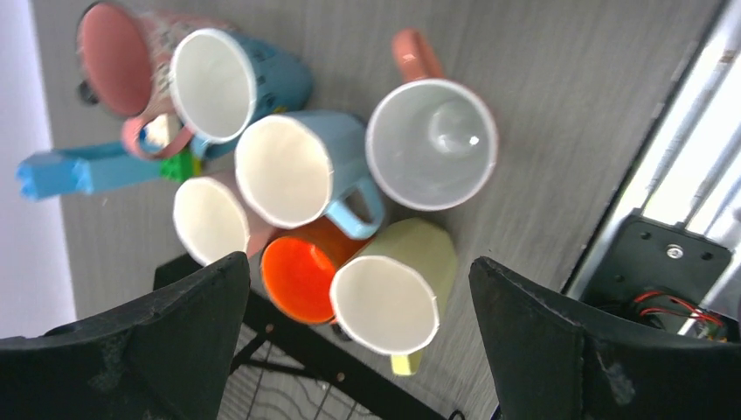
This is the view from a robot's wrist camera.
Q1. How many millimeters is the mug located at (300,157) from the camera along each axis? The axes are x forward, y left, z up; give signed x, y, z.
A1. (265, 46, 39)

